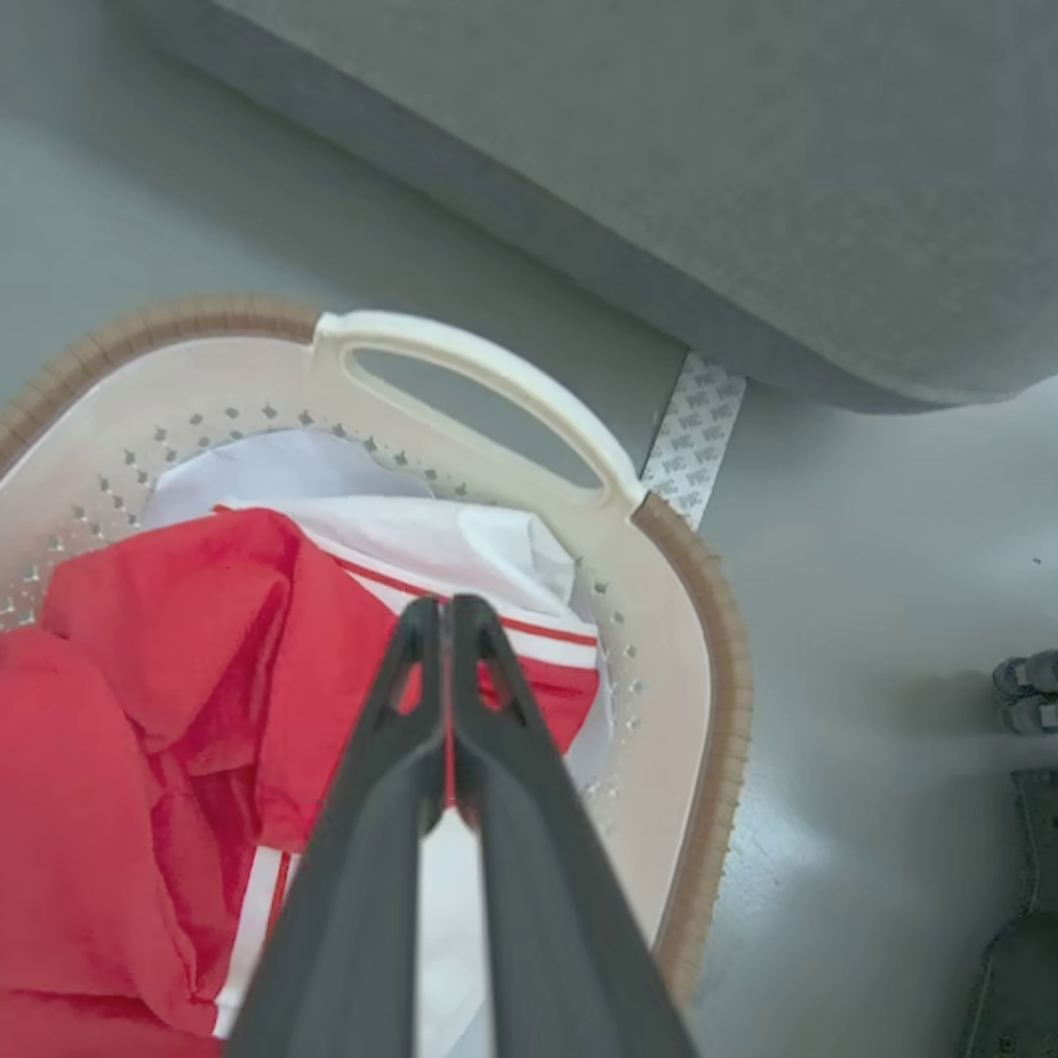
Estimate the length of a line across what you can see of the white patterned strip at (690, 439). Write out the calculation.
Physical size: about 4.2 cm
Edge pixels: (658, 428), (724, 451)
Size in pixels = sqrt((724 - 658)^2 + (451 - 428)^2) = 70 px
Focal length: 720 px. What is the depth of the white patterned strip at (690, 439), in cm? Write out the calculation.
Distance = focal length * physical size / size in pixels = 720 * 4.2 / 70 = 43.2 cm
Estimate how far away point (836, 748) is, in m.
0.388
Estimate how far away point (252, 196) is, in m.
0.392
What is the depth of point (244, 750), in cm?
22.3
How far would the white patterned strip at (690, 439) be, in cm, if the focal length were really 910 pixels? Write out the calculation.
Distance = focal length * physical size / size in pixels = 910 * 4.2 / 70 = 54.6 cm
